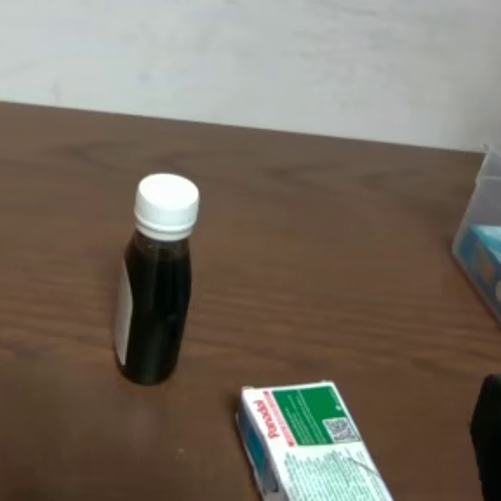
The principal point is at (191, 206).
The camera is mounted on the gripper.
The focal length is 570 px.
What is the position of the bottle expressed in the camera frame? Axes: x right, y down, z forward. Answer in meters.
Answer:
(-0.017, 0.039, 0.277)
